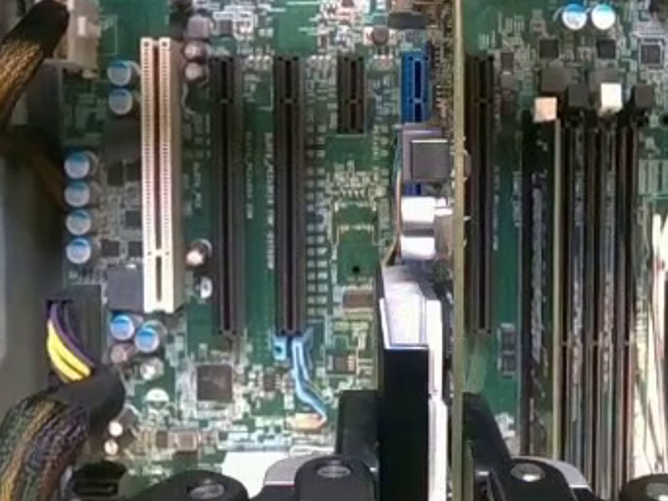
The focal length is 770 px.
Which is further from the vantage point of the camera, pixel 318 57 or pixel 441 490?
pixel 318 57

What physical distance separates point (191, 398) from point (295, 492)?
0.509 ft

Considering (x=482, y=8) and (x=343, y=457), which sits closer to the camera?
(x=343, y=457)

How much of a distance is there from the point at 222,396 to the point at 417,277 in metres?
0.119

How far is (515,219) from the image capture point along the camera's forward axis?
25.0 centimetres

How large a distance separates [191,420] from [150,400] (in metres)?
0.015

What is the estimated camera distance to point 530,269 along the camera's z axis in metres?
0.251

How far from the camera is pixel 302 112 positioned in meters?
0.243

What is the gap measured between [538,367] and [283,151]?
11.0 centimetres

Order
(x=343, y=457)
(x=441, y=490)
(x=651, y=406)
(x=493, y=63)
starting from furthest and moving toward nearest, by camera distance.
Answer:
1. (x=651, y=406)
2. (x=493, y=63)
3. (x=441, y=490)
4. (x=343, y=457)

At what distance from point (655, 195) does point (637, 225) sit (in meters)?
0.011

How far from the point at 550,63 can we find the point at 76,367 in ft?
0.560

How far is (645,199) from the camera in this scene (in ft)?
0.812

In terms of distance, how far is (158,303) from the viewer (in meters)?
0.244

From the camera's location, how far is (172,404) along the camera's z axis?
0.262m

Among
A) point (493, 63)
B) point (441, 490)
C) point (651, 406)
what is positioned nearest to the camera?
point (441, 490)

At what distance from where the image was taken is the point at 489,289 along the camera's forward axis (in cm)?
25.2

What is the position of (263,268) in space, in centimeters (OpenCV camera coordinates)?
(-2.3, 0.5, 25.5)

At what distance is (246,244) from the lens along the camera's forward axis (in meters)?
0.254

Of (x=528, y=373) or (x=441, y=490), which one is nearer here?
(x=441, y=490)

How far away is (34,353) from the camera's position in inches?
9.74

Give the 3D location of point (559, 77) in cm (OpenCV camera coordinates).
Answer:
(7.1, -5.5, 23.7)

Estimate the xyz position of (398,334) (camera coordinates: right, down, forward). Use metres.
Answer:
(0.012, 0.016, 0.147)
